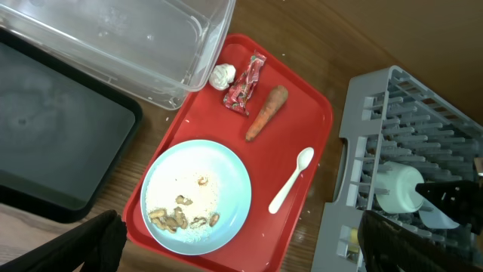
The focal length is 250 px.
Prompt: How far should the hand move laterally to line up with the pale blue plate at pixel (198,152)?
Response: left: 73 mm

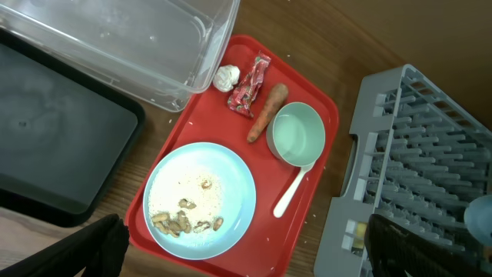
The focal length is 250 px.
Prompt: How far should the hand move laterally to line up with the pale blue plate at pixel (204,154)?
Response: left: 71 mm

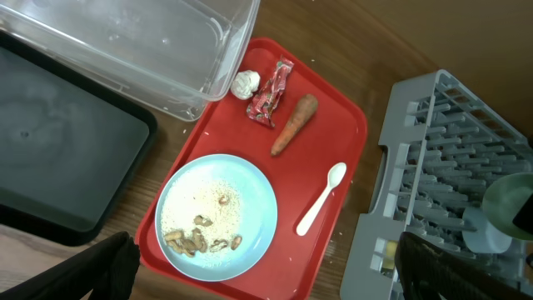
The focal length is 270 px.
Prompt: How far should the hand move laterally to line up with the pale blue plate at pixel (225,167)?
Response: left: 65 mm

